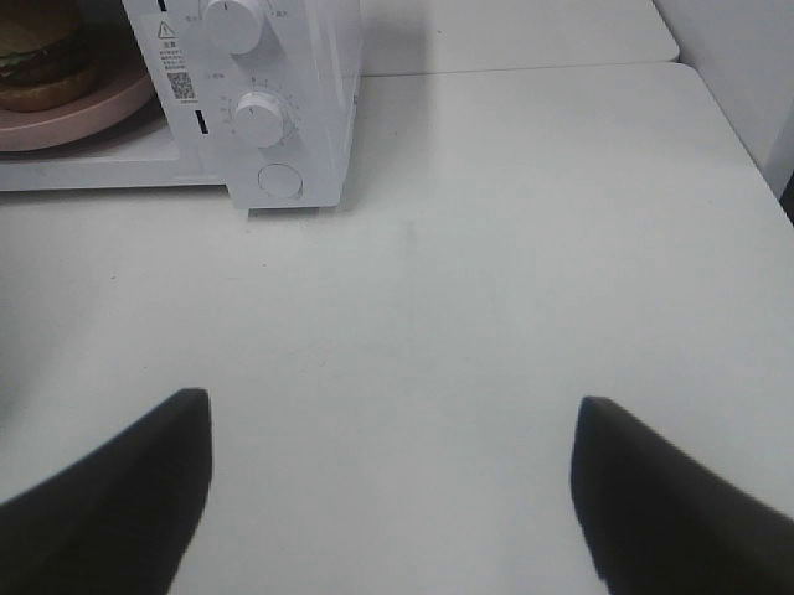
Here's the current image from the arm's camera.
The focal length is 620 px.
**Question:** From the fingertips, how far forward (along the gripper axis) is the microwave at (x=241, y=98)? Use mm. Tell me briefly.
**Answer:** The microwave is 361mm ahead.

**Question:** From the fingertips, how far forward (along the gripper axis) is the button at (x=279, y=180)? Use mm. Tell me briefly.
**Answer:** The button at (x=279, y=180) is 393mm ahead.

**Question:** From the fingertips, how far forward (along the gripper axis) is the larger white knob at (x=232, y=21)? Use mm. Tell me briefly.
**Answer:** The larger white knob at (x=232, y=21) is 322mm ahead.

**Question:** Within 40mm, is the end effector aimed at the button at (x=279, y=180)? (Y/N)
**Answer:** N.

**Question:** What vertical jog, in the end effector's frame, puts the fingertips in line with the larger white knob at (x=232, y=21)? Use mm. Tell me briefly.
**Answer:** A correction of 80mm up.

